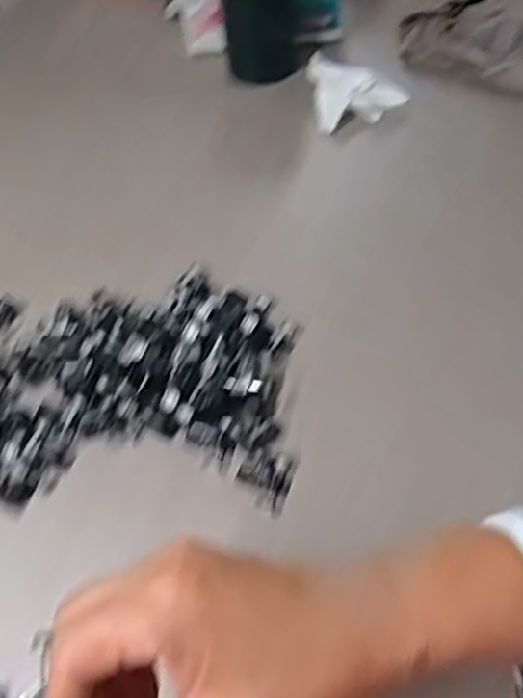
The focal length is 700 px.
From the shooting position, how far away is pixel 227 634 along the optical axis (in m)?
0.259

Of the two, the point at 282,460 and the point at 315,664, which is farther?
the point at 282,460

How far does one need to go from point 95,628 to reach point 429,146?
1.658 ft

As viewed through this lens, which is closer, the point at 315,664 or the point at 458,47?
the point at 315,664

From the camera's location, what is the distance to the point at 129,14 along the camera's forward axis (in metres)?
0.741

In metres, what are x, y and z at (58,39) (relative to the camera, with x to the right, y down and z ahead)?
(-0.225, -0.342, 0.731)

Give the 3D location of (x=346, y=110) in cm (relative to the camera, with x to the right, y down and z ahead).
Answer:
(7.5, -21.1, 60.6)

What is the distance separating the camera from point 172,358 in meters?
0.437

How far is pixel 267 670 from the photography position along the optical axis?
25.8cm

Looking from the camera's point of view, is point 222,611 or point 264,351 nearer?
point 222,611

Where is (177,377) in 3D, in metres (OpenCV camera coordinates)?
(-0.051, 0.016, 0.427)

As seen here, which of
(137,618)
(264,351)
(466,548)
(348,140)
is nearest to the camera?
(137,618)

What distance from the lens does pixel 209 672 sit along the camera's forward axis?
0.256 m

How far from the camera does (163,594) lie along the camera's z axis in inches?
10.19

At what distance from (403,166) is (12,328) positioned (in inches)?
14.31

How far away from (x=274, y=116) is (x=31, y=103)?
0.251 metres

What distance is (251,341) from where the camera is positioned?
17.88 inches

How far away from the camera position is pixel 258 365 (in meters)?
0.456

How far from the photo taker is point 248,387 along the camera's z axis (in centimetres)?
42.2

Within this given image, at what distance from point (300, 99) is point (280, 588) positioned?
1.546 feet

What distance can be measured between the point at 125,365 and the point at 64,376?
0.045m

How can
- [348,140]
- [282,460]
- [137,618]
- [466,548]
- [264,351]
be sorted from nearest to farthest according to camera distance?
[137,618] < [466,548] < [282,460] < [264,351] < [348,140]
